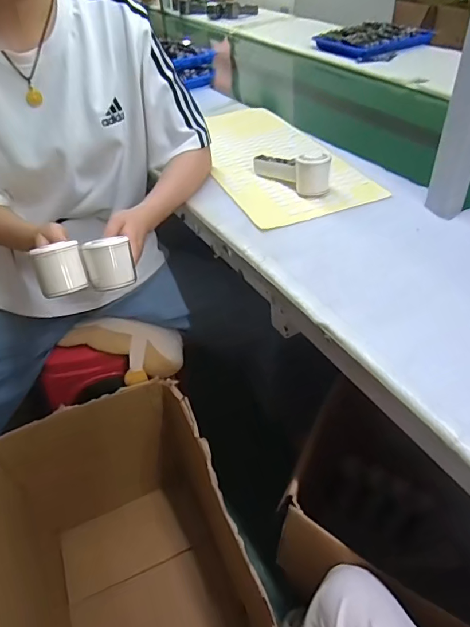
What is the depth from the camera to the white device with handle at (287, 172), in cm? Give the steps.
Opposite edges: (253, 169), (330, 167)
True size across the view ≈ 13.1 cm
Size in pixels = √((330 - 253)² + (169 - 167)²) = 77 px
Focal length ≈ 450 px
Distance from the camera = focal length × true size / size in pixels = 450 × 13.1 / 77 = 76.6 cm
